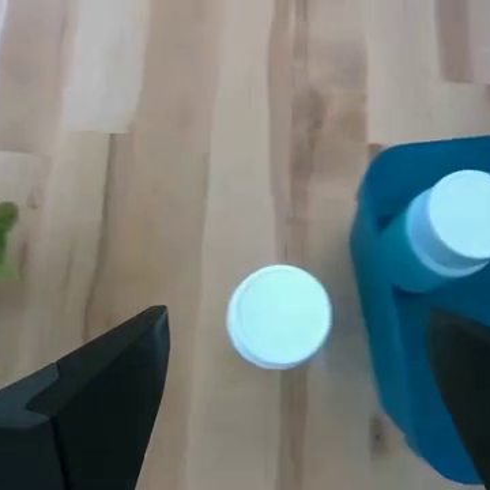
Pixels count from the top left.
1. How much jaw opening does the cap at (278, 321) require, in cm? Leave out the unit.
3.6
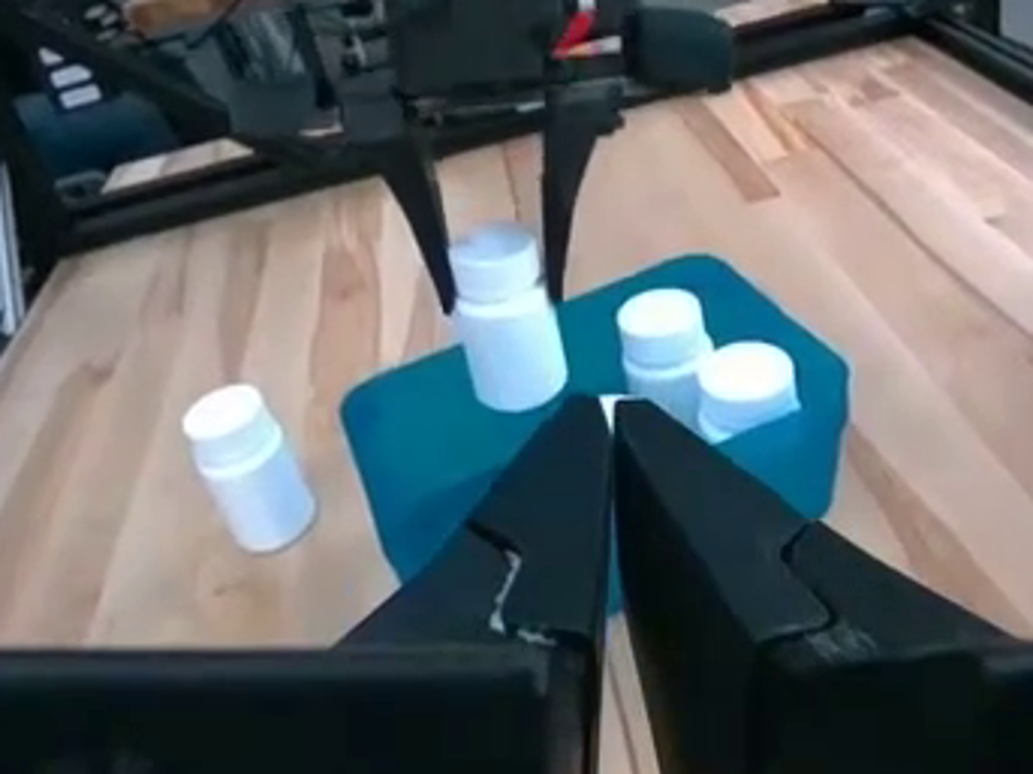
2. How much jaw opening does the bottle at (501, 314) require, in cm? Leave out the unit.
3.8
